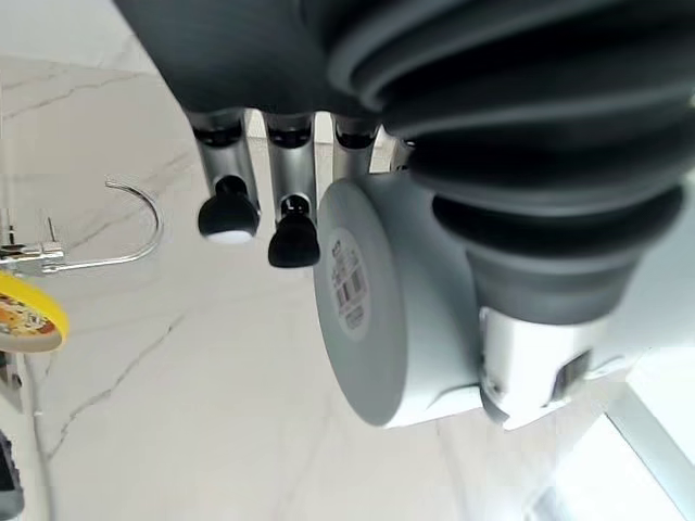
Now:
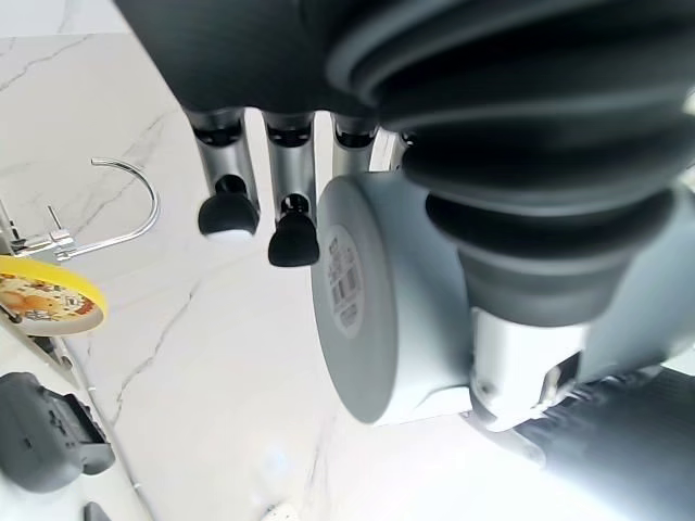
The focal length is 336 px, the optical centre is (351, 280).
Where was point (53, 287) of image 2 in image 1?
[17, 302]
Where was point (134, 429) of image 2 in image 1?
[70, 467]
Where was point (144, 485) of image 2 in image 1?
out of view
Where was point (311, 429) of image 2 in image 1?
[265, 500]
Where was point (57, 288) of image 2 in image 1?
[20, 304]
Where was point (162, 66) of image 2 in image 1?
on the gripper
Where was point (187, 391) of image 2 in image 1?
[138, 433]
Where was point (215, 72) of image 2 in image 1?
on the gripper
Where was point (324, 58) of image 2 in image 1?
on the gripper
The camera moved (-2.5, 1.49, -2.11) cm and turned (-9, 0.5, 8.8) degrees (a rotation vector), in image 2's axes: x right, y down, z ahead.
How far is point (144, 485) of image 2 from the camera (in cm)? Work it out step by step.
Same point in image 1: out of view, so can't triangulate
Depth by eye ~ 57.2 cm
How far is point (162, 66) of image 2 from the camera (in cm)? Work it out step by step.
Same point in image 1: it moves with the camera, so can't triangulate
Depth by eye ~ 8.8 cm
